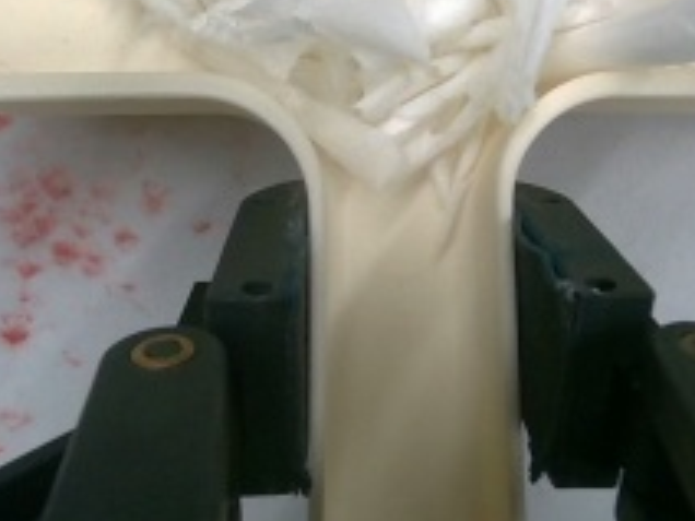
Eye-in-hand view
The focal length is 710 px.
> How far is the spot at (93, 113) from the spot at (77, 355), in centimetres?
4.1 centimetres
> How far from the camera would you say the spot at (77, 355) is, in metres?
0.124 metres
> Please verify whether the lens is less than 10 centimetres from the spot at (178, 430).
yes
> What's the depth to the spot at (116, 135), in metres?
0.121 metres
